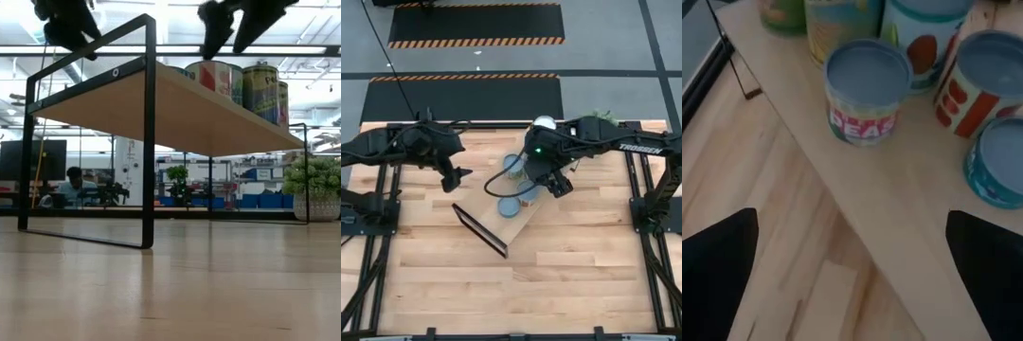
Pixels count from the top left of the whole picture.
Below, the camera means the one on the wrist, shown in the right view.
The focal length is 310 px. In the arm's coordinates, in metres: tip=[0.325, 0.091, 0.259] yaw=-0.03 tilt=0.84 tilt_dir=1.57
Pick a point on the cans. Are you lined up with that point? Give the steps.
Cans: pixel (867, 90)
Where the gripper would land if it went straight down: (846, 300)
Error right in the image ≈ 0.013 m
Error up in the image ≈ 0.114 m
Image right, in the arm's axes = (cos(yaw), sin(yaw)) = (cos(-0.03), sin(-0.03)) = (1.000, -0.030)
Image up, in the arm's axes = (-sin(yaw), cos(yaw)) = (0.030, 1.000)
Move = error right × image right + error up × image up = 0.013 × (1.000, -0.030) + 0.114 × (0.030, 1.000) = (0.016, 0.114) m
Goal = tip + move = (0.325, 0.091) + (0.016, 0.114) = (0.341, 0.205) m
Length of the move = √(0.016² + 0.114²) = 0.115 m
Lined up (within 0.02 m)? 0.115 ≥ 0.02, so no
